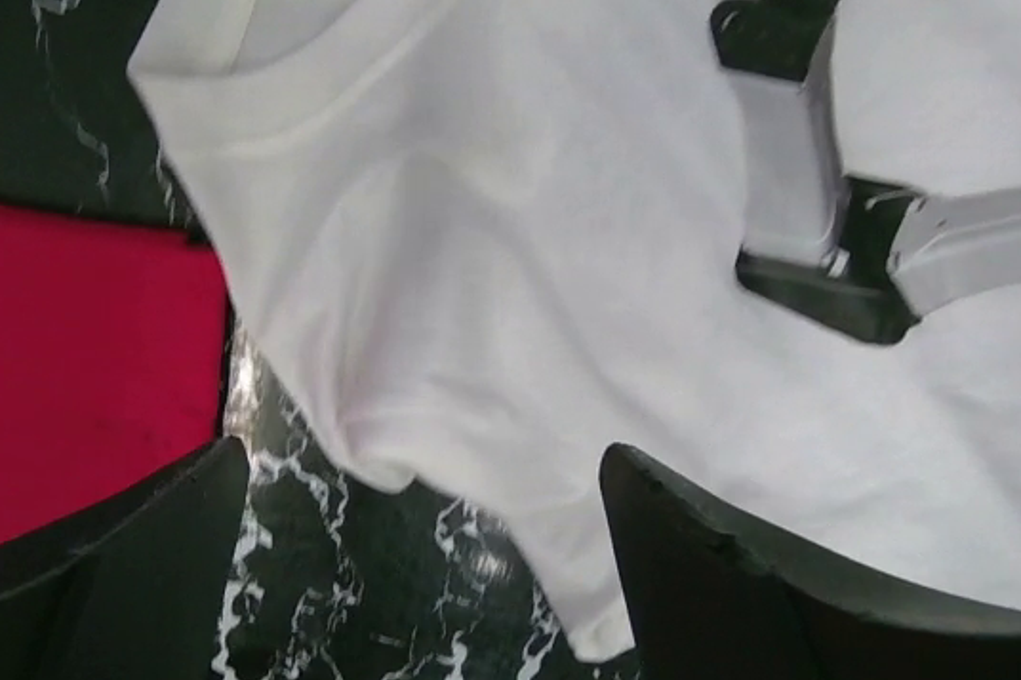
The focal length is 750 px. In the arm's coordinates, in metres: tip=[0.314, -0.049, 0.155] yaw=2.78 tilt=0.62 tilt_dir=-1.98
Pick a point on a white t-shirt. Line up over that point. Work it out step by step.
White t-shirt: pixel (461, 178)
Going straight down, the gripper lands at: (415, 323)
Offset right in the picture ≈ 0.016 m
Offset up in the picture ≈ 0.055 m
Picture right, in the arm's axes = (cos(yaw), sin(yaw)) = (cos(2.78), sin(2.78)) = (-0.935, 0.354)
Picture up, in the arm's axes = (-sin(yaw), cos(yaw)) = (-0.354, -0.935)
Move = offset right × picture right + offset up × picture up = 0.016 × (-0.935, 0.354) + 0.055 × (-0.354, -0.935) = (-0.034, -0.046) m
Goal = tip + move = (0.314, -0.049) + (-0.034, -0.046) = (0.280, -0.095) m
Length of the move = √((-0.034)² + (-0.046)²) = 0.057 m
Already lined up (within 0.02 m)? 0.057 ≥ 0.02, so no
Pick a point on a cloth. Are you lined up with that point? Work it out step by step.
Cloth: pixel (21, 359)
Going straight down, the gripper lands at: (415, 323)
Offset right in the picture ≈ -0.146 m
Offset up in the picture ≈ -0.010 m
Picture right, in the arm's axes = (cos(yaw), sin(yaw)) = (cos(2.78), sin(2.78)) = (-0.935, 0.354)
Picture up, in the arm's axes = (-sin(yaw), cos(yaw)) = (-0.354, -0.935)
Move = offset right × picture right + offset up × picture up = -0.146 × (-0.935, 0.354) + (-0.010) × (-0.354, -0.935) = (0.140, -0.042) m
Goal = tip + move = (0.314, -0.049) + (0.140, -0.042) = (0.454, -0.091) m
Length of the move = √(0.140² + (-0.042)²) = 0.146 m
Lined up (within 0.02 m)? 0.146 ≥ 0.02, so no
